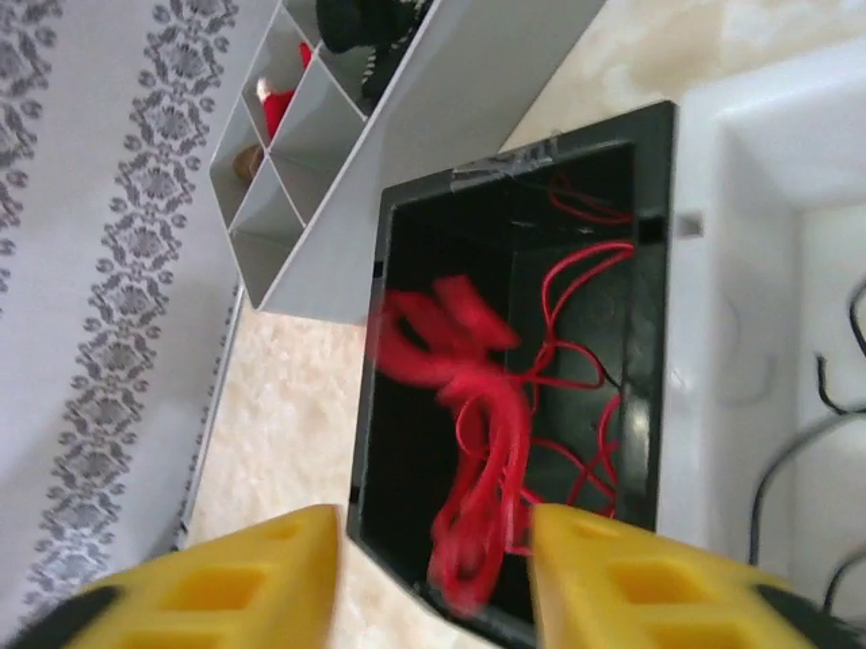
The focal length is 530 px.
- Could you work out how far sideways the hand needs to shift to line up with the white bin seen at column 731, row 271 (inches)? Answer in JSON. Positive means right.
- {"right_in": 2.8}
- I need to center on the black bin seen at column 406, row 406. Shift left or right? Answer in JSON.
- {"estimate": "left"}
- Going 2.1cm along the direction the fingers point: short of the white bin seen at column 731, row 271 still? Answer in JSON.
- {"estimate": true}
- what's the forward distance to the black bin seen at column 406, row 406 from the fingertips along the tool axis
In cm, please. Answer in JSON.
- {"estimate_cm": 11.3}
